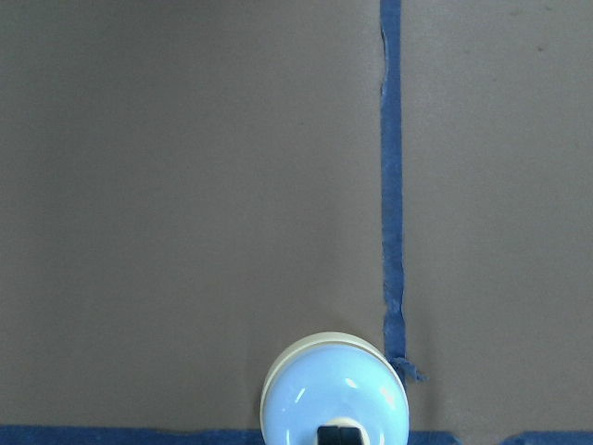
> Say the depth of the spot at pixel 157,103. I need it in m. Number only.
0.207
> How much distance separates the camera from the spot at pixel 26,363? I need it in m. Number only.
0.198
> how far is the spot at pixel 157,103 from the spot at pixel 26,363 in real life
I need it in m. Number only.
0.136
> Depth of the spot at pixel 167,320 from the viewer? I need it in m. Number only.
0.201
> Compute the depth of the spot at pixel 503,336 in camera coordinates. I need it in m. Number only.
0.202
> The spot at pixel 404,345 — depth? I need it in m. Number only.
0.201
